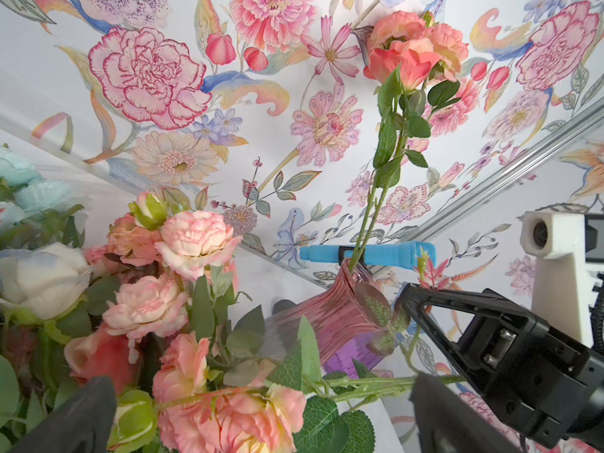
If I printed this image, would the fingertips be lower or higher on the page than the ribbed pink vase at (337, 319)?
lower

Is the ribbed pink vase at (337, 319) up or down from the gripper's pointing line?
down

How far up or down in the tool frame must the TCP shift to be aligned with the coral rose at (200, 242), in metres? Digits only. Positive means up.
-0.052

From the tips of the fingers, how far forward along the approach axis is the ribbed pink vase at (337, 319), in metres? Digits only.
0.220

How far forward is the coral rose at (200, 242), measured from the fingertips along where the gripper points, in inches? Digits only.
6.8

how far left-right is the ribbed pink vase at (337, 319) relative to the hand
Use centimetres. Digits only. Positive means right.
8.8

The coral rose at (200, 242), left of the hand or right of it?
left

